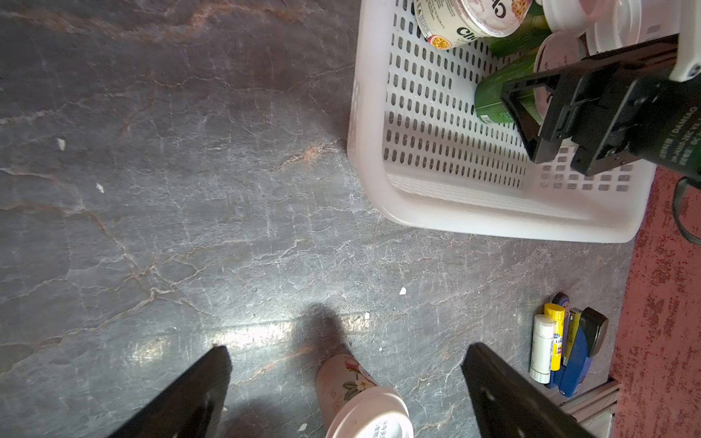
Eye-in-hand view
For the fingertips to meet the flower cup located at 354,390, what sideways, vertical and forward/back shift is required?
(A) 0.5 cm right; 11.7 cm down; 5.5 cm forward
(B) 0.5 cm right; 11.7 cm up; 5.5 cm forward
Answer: A
